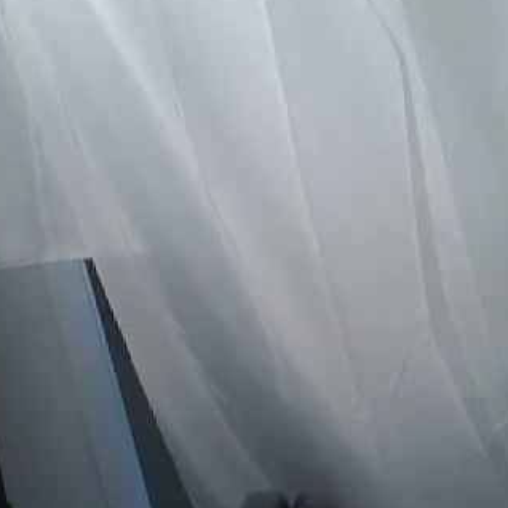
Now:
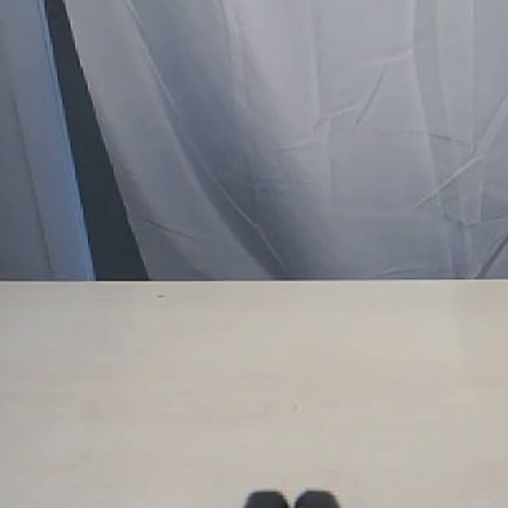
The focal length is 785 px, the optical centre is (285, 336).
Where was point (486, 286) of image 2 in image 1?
out of view
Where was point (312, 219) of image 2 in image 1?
[367, 489]
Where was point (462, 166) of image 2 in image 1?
[500, 423]
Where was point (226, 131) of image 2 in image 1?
[275, 420]
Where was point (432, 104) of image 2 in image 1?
[459, 372]
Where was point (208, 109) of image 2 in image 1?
[257, 403]
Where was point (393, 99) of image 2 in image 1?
[423, 373]
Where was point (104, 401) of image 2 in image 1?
out of view
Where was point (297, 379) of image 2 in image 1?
out of view
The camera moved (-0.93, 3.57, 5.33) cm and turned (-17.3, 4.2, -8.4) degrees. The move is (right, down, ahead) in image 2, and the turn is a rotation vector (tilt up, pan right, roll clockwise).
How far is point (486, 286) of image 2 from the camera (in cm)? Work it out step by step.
Match in image 1: out of view, so can't triangulate
Depth by eye: about 67.5 cm
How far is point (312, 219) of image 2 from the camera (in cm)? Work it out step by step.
Match in image 1: (367, 489)
Lens distortion: small
With the camera's turn undone = (367, 489) rotated by (17.3, -4.2, 8.4) degrees = (303, 256)
Disparity in y = 256 - 219 = 37 px
Pixels from centre = 256 - 336 = -80 px
Depth = (focal length * move down - pixels from centre * move ahead) / disparity = (785 * 3.57 - (-80) * 5.33) / 37 = (2802.45 - (-426.4)) / 37 = 3228.85 / 37 = 87.3 cm
